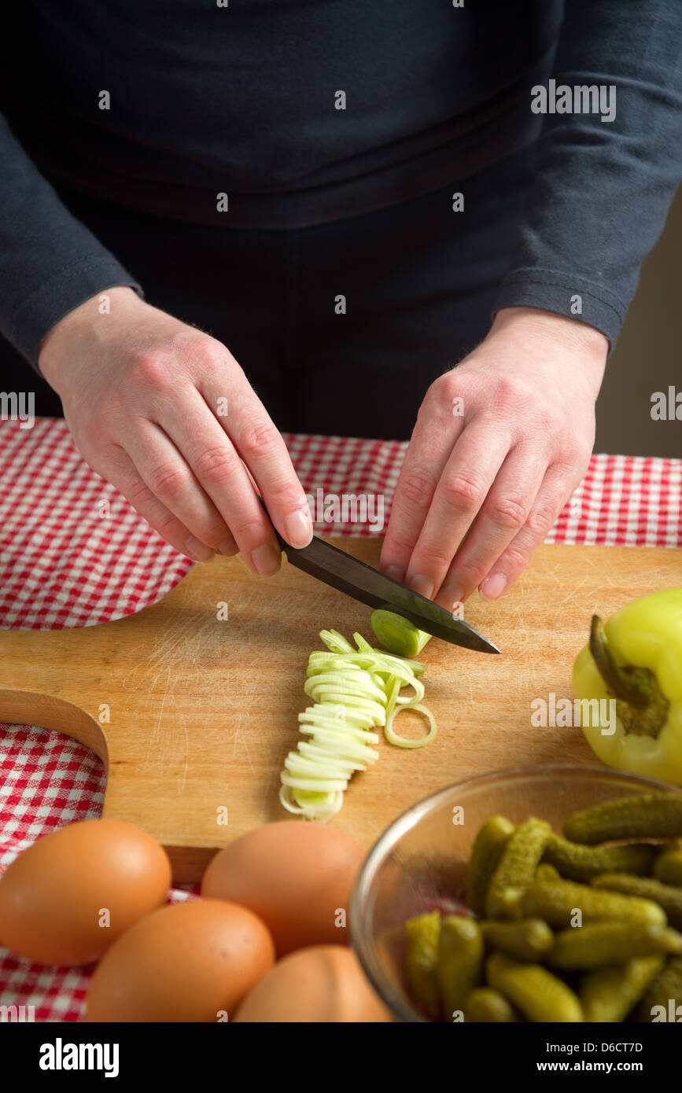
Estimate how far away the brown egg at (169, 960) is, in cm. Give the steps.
Opposite edges: (100, 963), (274, 962)
Real span ≈ 5.7 cm
Apparent span = √((274 − 100)² + (963 − 962)²) = 174 px
Focal length ≈ 1830 px
Distance from the camera = focal length × real span ÷ apparent span = 1830 × 5.7 ÷ 174 = 59.9 cm
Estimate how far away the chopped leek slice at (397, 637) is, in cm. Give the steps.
Opposite edges: (371, 613), (422, 649)
Real span ≈ 2.7 cm
Apparent span = √((422 − 371)² + (649 − 613)²) = 62 px
Distance from the camera = focal length × real span ÷ apparent span = 1830 × 2.7 ÷ 62 = 79.7 cm
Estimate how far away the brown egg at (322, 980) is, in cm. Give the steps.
Opposite edges: (234, 1017), (392, 1018)
Real span ≈ 5.1 cm
Apparent span = √((392 − 234)² + (1018 − 1017)²) = 158 px
Distance from the camera = focal length × real span ÷ apparent span = 1830 × 5.1 ÷ 158 = 59.1 cm
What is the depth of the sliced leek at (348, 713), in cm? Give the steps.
Opposite edges: (329, 630), (329, 819)
Real span ≈ 7.6 cm
Apparent span = 819 − 630 = 189 px
Distance from the camera = focal length × real span ÷ apparent span = 1830 × 7.6 ÷ 189 = 73.6 cm
